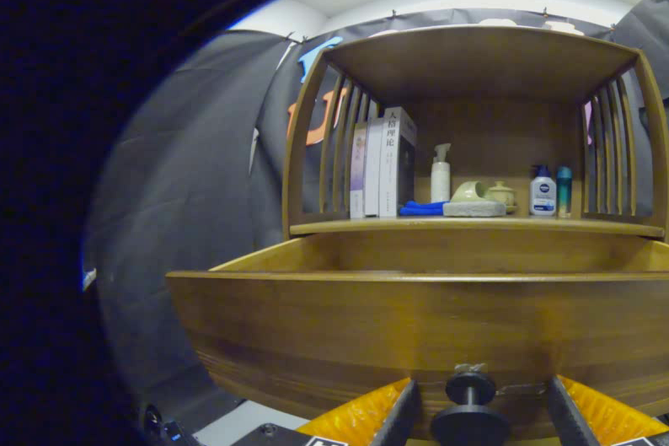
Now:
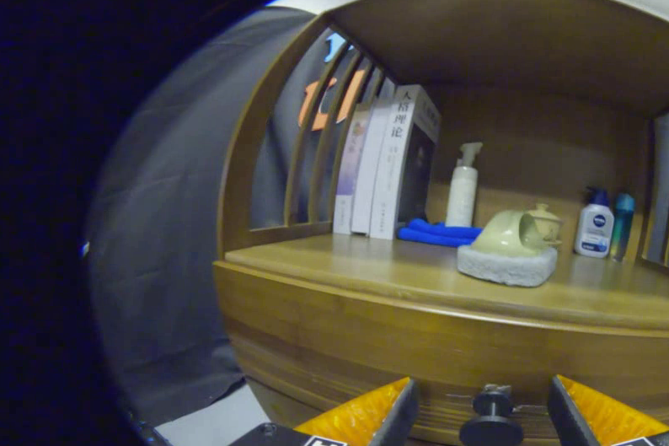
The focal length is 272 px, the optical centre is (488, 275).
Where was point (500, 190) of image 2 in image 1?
[468, 175]
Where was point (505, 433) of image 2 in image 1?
moved
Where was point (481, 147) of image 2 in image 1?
[450, 146]
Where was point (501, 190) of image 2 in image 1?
[469, 175]
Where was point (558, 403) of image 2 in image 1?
on the gripper
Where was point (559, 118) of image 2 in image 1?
[512, 114]
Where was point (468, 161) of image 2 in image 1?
[441, 157]
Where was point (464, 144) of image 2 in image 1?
[437, 145]
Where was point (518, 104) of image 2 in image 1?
[475, 106]
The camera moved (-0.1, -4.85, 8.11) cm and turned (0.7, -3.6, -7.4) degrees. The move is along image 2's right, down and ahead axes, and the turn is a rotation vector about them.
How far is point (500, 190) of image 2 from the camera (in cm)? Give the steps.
Match in image 1: (468, 175)
Lens distortion: too large to triangulate
Depth ≈ 53.0 cm
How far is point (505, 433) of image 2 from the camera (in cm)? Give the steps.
Match in image 1: it moved, so can't triangulate
Depth ≈ 11.4 cm
